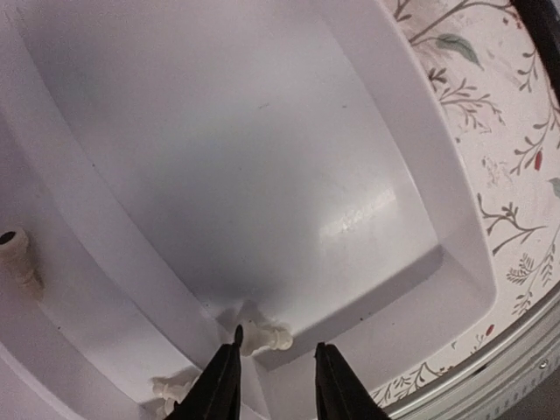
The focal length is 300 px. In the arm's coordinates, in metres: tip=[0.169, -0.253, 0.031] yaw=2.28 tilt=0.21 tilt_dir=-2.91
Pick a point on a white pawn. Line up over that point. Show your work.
White pawn: at (273, 337)
Spot straight below the gripper: (272, 313)
Offset right in the image ≈ 0.000 m
Offset up in the image ≈ -0.009 m
Image right, in the arm's axes = (cos(yaw), sin(yaw)) = (cos(2.28), sin(2.28)) = (-0.651, 0.759)
Image up, in the arm's axes = (-sin(yaw), cos(yaw)) = (-0.759, -0.651)
Move = offset right · image right + offset up · image up = 0.000 · (-0.651, 0.759) + (-0.009) · (-0.759, -0.651) = (0.007, 0.006) m
Goal = tip + move = (0.169, -0.253) + (0.007, 0.006) = (0.176, -0.247) m
Distance to move = √(0.007² + 0.006²) = 0.009 m
Lined up before the move (within 0.02 m)? 0.009 < 0.02, so yes
